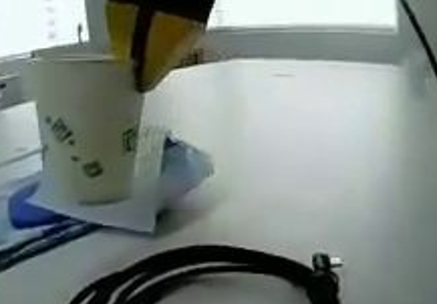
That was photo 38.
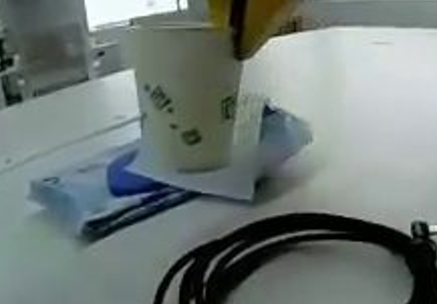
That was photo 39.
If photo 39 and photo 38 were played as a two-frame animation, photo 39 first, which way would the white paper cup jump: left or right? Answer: left
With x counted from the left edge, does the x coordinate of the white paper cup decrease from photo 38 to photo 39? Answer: no
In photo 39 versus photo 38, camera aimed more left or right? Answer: left
